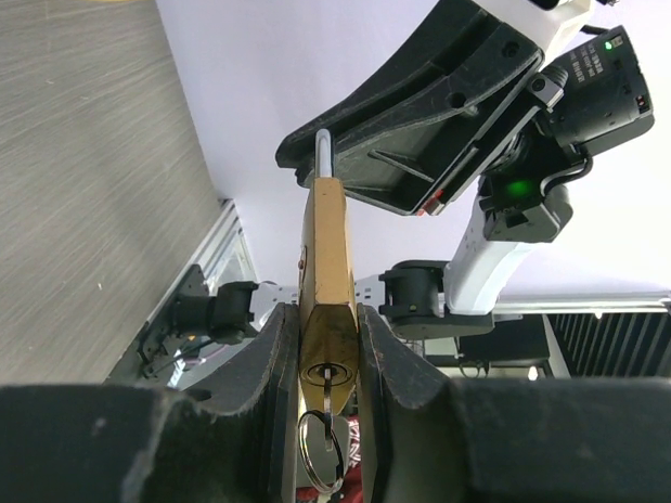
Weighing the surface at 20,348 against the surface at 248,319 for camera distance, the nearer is the surface at 20,348.
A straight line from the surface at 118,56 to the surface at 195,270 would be 340 millimeters long.
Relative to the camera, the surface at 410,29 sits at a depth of 678 millimeters.
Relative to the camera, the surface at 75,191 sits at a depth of 483 millimeters.
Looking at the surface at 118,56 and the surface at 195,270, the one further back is the surface at 195,270.
